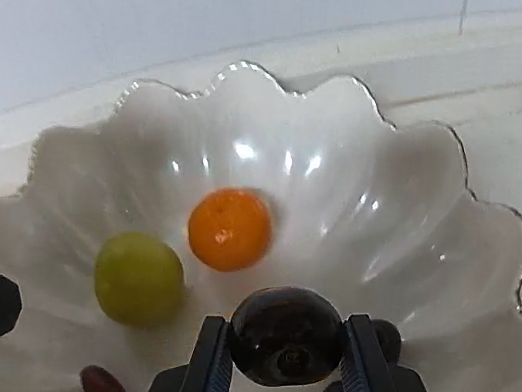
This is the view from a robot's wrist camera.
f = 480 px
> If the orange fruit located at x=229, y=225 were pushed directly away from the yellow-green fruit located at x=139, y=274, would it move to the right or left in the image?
Right.
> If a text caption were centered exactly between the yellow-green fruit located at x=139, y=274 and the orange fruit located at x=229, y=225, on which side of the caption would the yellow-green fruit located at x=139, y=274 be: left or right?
Left.
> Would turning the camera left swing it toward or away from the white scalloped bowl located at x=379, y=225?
Away from.
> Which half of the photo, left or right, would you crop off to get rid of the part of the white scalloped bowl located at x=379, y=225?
Right.
